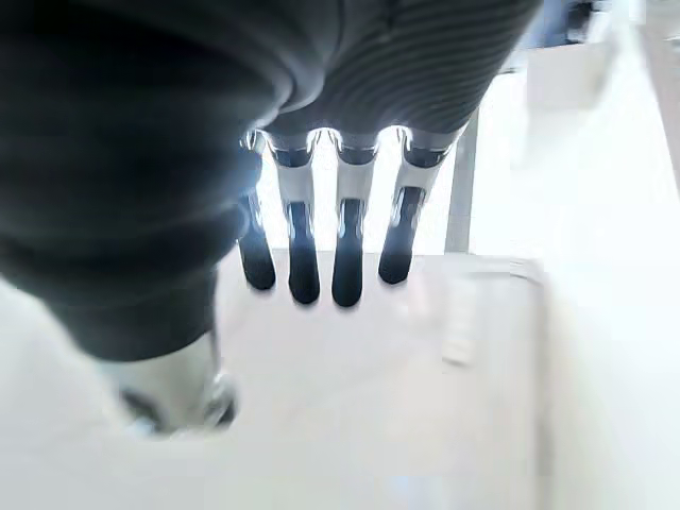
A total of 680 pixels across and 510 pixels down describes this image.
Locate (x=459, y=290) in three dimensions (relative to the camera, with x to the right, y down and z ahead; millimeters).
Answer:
(347, 48, 847)

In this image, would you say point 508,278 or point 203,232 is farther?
point 508,278

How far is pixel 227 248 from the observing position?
69 millimetres

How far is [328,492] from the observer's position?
782 millimetres

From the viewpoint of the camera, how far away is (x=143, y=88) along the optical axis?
0.041 meters

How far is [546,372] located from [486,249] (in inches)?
12.90

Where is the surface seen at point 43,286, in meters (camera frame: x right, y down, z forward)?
(-0.043, 0.002, 0.052)

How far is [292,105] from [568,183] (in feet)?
2.902

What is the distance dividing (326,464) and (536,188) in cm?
81.8

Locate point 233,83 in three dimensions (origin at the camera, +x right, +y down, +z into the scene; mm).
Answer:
(-13, -27, 47)

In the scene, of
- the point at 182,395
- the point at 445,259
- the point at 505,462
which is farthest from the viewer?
the point at 445,259

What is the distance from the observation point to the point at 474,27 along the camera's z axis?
55 mm

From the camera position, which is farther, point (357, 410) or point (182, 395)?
point (357, 410)

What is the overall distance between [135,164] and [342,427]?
88.2 cm

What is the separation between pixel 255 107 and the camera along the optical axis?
0.174 feet

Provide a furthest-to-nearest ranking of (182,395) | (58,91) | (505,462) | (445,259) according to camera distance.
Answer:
(445,259)
(505,462)
(182,395)
(58,91)

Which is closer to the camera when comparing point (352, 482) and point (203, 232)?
point (203, 232)

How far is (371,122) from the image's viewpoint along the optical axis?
0.253ft

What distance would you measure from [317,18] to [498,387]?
0.855m

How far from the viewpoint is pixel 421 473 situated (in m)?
0.736

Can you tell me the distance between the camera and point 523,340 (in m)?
0.772

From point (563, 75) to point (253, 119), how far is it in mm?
882

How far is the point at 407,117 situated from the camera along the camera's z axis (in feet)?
0.245
